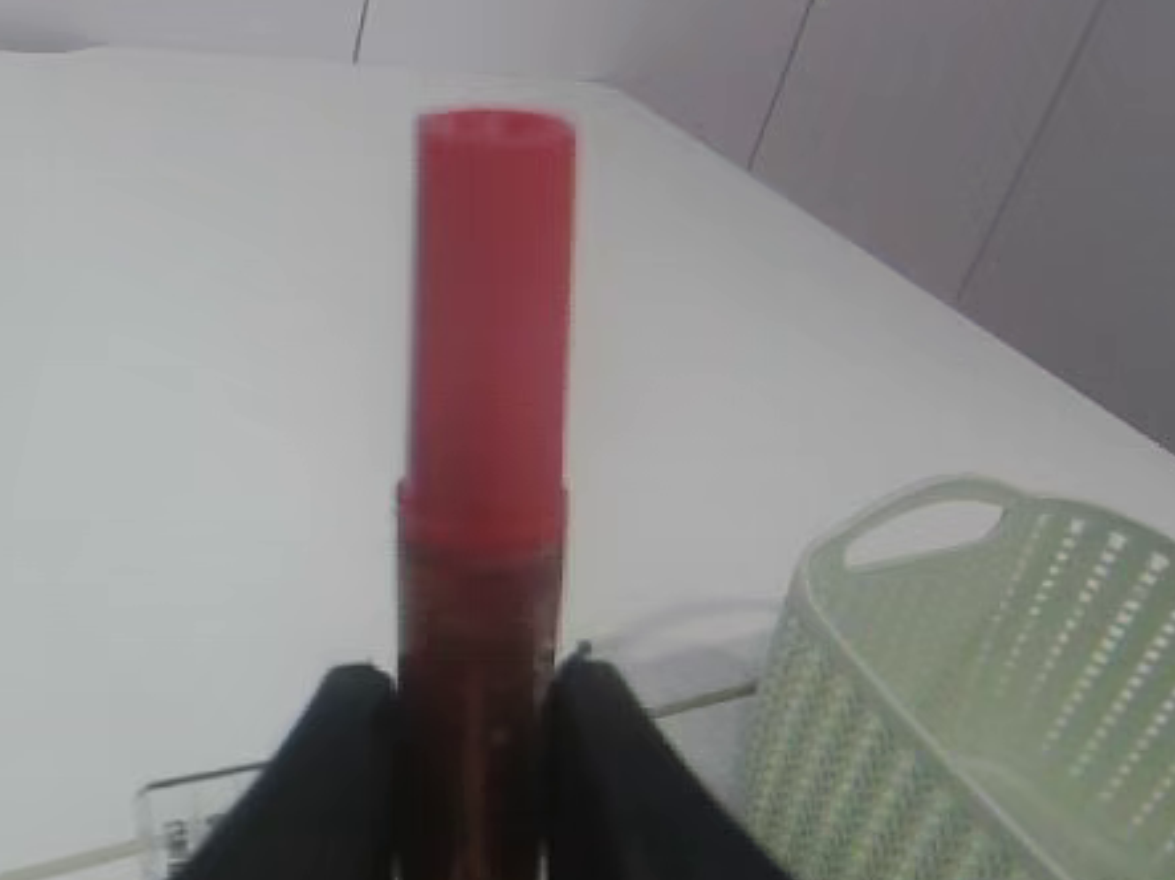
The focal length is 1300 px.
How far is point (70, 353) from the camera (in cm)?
50.4
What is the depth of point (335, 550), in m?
0.44
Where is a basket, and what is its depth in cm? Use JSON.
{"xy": [1022, 743], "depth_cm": 41.4}
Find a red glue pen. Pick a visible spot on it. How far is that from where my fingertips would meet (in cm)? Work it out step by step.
Where the fingertips would meet: pixel (474, 754), depth ≈ 12.0 cm
Red glue pen: pixel (492, 279), depth ≈ 9.3 cm
Forward = object depth − fingertip depth = 9.3 − 12.0 = -2.7 cm
Right of the fingertips ≈ 0.1 cm
Down from the fingertips ≈ -4.1 cm
Total distance = √(forward² + right² + down²) = √((-2.7)² + 0.1² + (-4.1)²) = 4.9 cm
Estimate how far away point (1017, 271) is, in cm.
127.2
